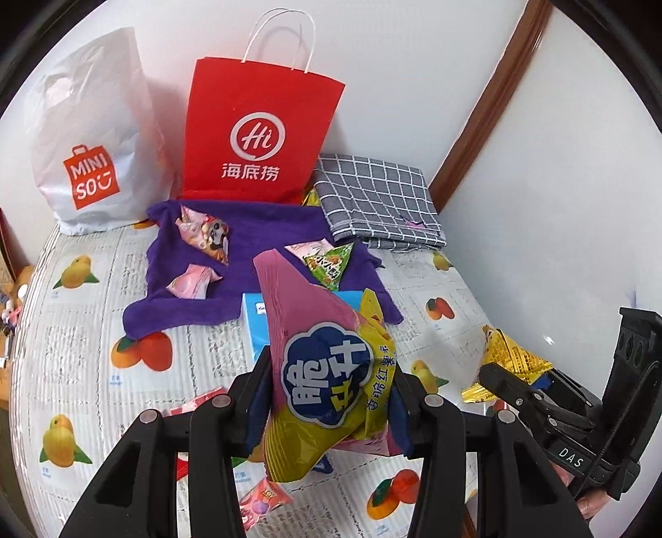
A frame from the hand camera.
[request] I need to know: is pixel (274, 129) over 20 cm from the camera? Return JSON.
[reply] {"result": true}
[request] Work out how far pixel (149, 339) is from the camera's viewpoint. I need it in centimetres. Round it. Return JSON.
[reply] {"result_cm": 24}
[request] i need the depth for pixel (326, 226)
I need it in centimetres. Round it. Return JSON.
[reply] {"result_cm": 46}
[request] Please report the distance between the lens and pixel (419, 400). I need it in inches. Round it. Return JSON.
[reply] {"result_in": 3}
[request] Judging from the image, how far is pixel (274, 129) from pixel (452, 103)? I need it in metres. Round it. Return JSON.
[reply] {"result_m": 0.50}
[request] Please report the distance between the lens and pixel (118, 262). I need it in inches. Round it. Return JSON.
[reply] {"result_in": 11}
